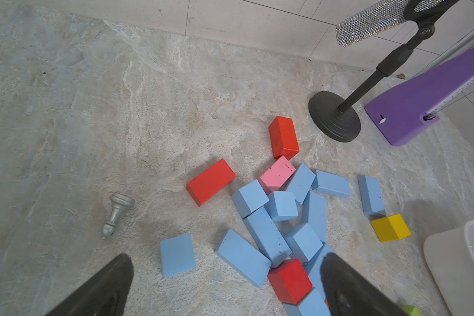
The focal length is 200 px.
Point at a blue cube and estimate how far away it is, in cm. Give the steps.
Position in the image: (177, 251)
Endpoints: (161, 258), (193, 252)
Apparent span = √((193 - 161)² + (258 - 252)²) = 33 px
Physical span ≈ 2.9 cm
Distance from the camera = focal length · physical span / apparent span = 200 · 2.9 / 33 = 17.6 cm
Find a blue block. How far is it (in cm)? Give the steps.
Position in the image: (238, 253)
Endpoints: (222, 240), (266, 276)
Apparent span = √((266 - 222)² + (276 - 240)²) = 57 px
Physical span ≈ 5.9 cm
Distance from the camera = focal length · physical span / apparent span = 200 · 5.9 / 57 = 20.7 cm
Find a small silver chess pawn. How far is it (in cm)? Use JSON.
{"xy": [122, 203], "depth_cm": 19.5}
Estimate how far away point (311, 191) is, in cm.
28.0
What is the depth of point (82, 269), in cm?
17.8
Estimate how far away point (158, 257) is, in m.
0.201
